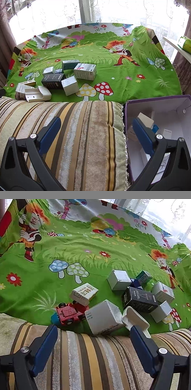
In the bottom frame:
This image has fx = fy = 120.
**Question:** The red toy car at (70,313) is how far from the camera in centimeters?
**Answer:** 19.1cm

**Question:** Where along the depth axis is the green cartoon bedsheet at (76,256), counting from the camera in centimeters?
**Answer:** 32.4cm

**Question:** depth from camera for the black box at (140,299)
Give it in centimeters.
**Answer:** 25.3cm

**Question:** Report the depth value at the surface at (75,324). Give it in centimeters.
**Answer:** 19.5cm

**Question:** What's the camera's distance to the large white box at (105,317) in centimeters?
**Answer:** 16.8cm

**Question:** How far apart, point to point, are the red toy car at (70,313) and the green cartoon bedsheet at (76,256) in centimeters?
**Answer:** 19.1cm

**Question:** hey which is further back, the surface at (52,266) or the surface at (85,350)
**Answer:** The surface at (52,266)

